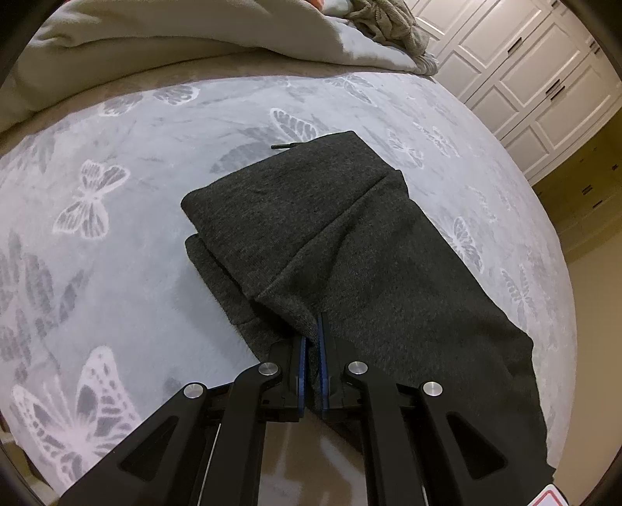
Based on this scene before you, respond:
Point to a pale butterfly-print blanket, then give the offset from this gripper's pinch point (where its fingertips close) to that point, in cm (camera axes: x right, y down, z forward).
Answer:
(116, 233), offset (-11.4, -5.1, -2.5)

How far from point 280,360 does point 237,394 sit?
0.085 ft

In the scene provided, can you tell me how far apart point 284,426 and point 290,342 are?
51 mm

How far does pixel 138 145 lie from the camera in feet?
0.434

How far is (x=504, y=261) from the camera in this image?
28.2 cm

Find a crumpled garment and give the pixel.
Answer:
(388, 19)

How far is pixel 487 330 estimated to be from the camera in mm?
168

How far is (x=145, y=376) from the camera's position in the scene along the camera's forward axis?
86 millimetres

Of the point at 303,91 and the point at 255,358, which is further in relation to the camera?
the point at 303,91

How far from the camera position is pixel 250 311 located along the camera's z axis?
0.367 feet

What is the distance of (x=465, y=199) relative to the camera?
0.986 feet

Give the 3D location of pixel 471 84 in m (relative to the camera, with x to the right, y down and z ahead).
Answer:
(1.230, -1.360, 1.157)

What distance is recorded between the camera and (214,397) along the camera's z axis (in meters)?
0.068

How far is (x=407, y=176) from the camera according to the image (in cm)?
25.0

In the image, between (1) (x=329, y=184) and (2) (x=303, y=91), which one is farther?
(2) (x=303, y=91)

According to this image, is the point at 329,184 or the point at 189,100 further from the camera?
the point at 189,100

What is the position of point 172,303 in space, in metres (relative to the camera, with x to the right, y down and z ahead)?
(-0.071, 0.021, 0.107)

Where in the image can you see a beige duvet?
[175, 35]

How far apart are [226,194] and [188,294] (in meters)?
0.055

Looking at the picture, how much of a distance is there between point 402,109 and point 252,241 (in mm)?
430
